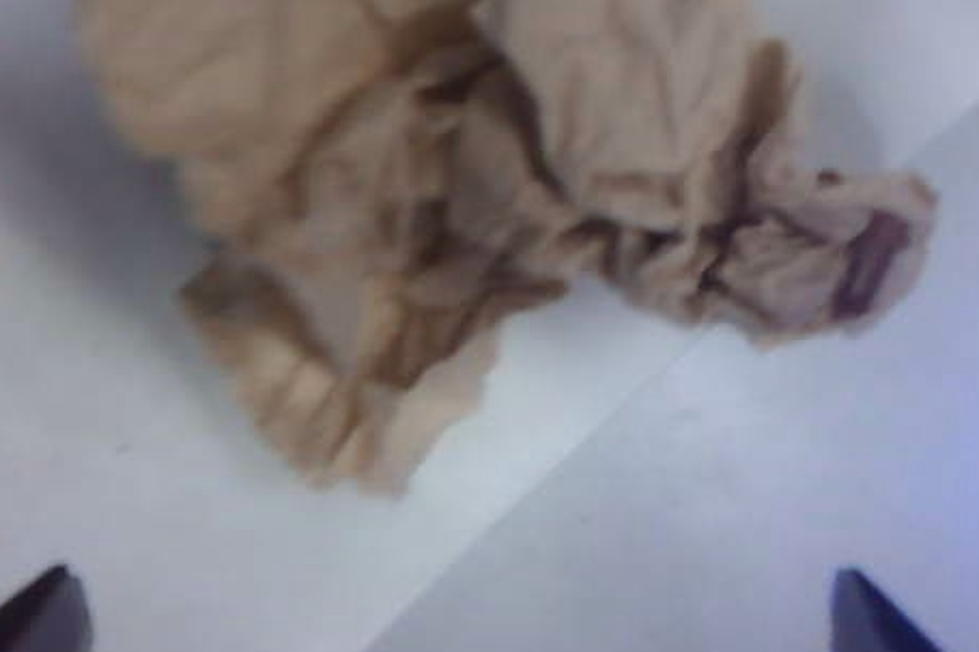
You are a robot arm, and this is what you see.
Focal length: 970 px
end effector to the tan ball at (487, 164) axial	51mm
